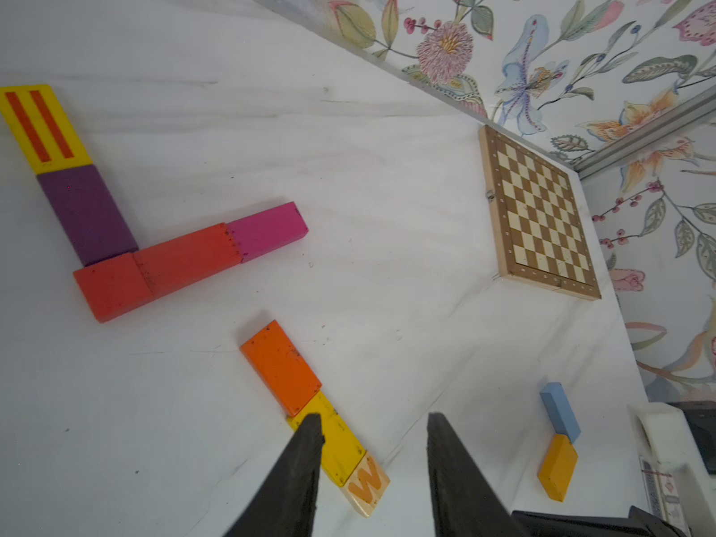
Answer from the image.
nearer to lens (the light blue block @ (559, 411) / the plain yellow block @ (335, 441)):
the plain yellow block
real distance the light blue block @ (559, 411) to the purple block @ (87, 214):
19.0 inches
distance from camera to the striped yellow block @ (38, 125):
7.8 inches
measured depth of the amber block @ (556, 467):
12.8 inches
